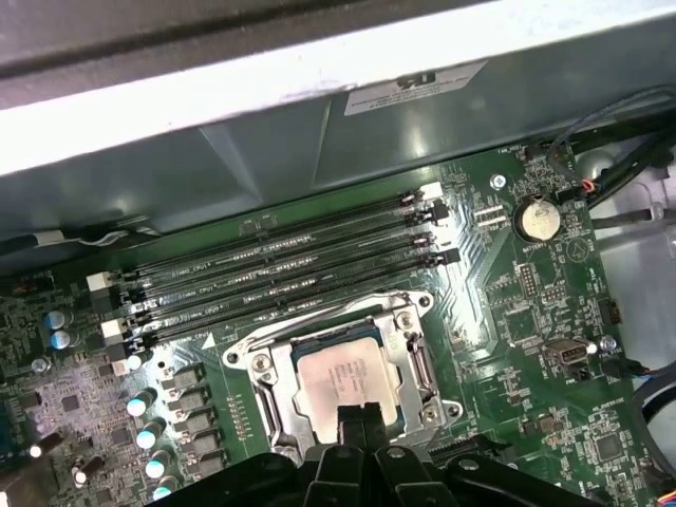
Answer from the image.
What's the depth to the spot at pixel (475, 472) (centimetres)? 10.4
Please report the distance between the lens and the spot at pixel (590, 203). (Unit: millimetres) 223
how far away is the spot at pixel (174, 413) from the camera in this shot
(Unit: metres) 0.191
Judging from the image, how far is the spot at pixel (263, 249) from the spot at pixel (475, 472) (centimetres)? 12.7
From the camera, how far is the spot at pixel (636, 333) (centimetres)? 23.0
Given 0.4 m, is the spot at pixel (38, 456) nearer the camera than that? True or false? True.
